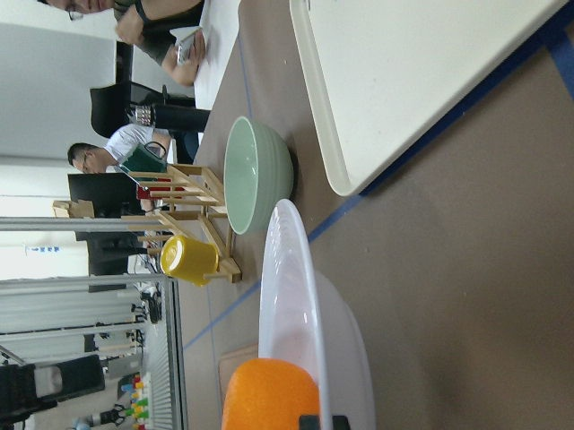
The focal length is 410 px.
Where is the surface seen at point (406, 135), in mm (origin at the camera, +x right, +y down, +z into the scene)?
(80, -52, 277)

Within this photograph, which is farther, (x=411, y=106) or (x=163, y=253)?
(x=163, y=253)

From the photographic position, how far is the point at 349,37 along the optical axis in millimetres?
363

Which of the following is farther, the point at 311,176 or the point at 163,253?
the point at 163,253

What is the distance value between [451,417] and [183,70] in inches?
55.45

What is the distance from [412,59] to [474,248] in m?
0.138

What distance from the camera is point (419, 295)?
11.11 inches

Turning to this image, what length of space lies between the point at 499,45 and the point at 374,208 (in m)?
0.147

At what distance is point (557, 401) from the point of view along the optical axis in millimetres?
194

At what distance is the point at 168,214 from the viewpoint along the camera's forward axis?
0.879m

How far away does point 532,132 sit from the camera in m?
0.209

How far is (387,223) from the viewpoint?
0.317m

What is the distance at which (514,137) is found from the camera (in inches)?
8.57

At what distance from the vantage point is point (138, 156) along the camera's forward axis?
792 mm

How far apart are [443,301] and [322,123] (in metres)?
0.204

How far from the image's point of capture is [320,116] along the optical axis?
1.297ft

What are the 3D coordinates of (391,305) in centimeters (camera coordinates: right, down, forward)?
(7.8, 6.9, 31.0)

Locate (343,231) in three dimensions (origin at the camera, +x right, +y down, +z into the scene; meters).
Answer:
(0.051, 0.016, 0.378)

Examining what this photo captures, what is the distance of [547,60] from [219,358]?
74.5 cm

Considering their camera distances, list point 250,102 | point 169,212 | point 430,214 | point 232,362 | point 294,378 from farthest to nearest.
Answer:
1. point 169,212
2. point 232,362
3. point 250,102
4. point 430,214
5. point 294,378

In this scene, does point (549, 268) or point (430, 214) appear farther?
point (430, 214)

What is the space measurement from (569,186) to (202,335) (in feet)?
2.851

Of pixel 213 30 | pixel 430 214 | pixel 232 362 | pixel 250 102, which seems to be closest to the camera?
pixel 430 214
